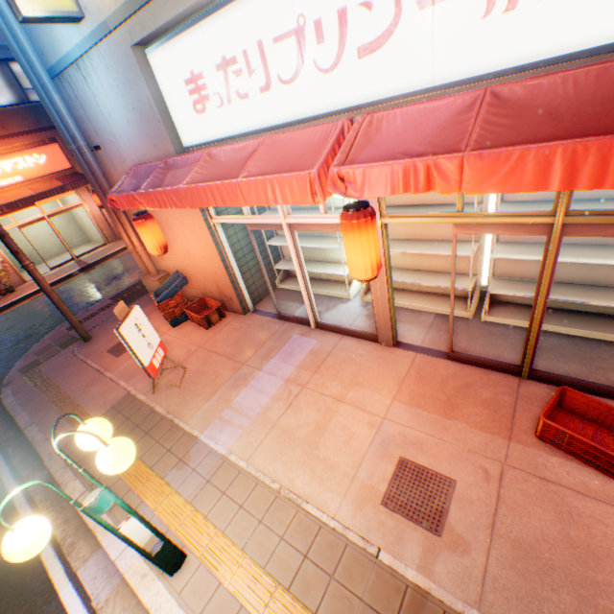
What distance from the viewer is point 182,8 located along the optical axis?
4.05m

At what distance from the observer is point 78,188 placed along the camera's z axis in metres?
15.1

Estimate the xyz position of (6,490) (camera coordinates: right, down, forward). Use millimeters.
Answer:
(-5201, 3177, 5309)

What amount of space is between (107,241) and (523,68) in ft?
64.9

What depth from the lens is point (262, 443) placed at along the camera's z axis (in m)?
4.66

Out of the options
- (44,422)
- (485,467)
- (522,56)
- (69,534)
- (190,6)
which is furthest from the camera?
(44,422)

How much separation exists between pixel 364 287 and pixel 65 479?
6.49 meters

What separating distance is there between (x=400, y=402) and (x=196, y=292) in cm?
627

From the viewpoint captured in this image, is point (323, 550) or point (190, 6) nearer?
point (323, 550)

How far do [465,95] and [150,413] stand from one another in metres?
6.57

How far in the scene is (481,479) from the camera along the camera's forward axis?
11.8 feet

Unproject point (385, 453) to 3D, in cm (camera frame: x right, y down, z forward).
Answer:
(105, 196, 411)

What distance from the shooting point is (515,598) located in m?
2.77

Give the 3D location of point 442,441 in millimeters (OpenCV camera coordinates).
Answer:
(1795, 1782, 4059)

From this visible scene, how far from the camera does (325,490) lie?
12.8ft

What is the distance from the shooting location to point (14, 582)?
4.05 m

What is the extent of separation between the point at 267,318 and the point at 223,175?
12.1 ft

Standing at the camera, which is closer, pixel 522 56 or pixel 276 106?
pixel 522 56

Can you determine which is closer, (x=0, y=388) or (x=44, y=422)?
(x=44, y=422)

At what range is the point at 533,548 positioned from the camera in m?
3.01

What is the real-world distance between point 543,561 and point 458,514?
0.76 meters

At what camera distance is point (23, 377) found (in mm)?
7824

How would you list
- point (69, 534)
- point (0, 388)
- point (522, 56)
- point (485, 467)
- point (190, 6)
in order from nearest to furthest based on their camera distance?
1. point (522, 56)
2. point (485, 467)
3. point (190, 6)
4. point (69, 534)
5. point (0, 388)
